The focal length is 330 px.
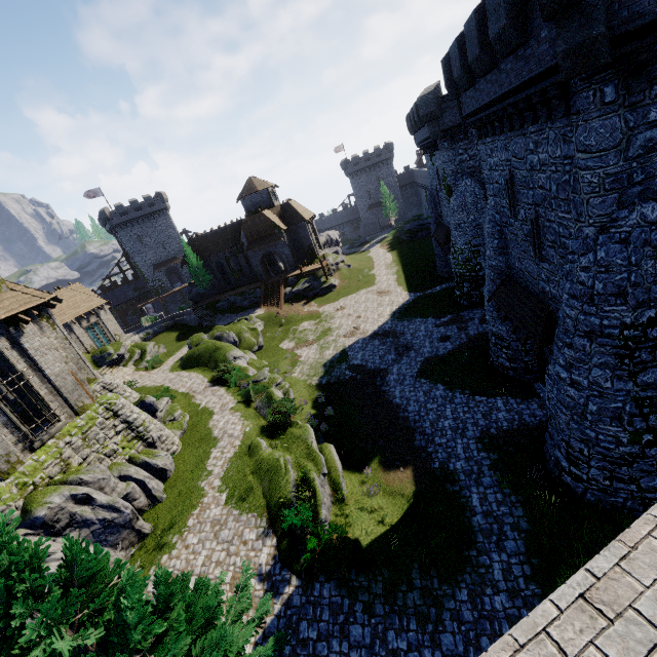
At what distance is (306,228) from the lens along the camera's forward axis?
48.2 m

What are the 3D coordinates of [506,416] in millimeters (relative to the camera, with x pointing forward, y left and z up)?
(17281, -9370, -4617)

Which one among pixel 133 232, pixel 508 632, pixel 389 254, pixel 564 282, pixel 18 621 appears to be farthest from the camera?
pixel 133 232

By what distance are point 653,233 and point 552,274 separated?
149 inches

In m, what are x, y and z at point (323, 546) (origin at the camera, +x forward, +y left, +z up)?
(12.32, 0.17, -8.18)

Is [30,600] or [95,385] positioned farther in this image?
[95,385]

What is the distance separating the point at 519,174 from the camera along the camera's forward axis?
1299 cm

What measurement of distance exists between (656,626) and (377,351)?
25.3m

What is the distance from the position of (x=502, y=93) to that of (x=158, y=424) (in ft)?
75.1

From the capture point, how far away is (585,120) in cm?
845

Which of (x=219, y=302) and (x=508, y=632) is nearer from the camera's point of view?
(x=508, y=632)

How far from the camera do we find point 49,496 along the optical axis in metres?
13.2

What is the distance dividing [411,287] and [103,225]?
61380 millimetres

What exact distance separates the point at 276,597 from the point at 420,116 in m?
30.3

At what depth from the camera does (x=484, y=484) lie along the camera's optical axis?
47.5 ft

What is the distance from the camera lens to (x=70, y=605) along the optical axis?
518 cm

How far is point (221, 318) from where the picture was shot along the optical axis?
4606 centimetres

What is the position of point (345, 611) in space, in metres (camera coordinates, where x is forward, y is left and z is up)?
(11.13, -0.57, -9.58)

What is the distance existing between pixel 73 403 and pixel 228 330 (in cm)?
2152

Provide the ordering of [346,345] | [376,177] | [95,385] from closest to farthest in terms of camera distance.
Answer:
[95,385]
[346,345]
[376,177]

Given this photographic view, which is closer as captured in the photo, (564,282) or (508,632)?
(508,632)

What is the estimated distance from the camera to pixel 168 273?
66000 mm

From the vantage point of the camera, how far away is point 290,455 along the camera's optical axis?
622 inches
